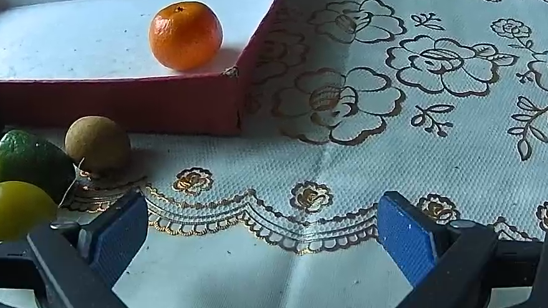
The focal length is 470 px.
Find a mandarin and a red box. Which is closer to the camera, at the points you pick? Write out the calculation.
Mandarin: at (186, 31), depth ≈ 26.1 cm
Red box: at (54, 42), depth ≈ 33.3 cm
Comparison: 26.1 < 33.3
Closer: mandarin
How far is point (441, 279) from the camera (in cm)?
7.0
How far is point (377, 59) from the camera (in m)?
0.269
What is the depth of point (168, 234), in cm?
17.8
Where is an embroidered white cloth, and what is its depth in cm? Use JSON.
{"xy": [435, 59], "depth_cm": 26.1}
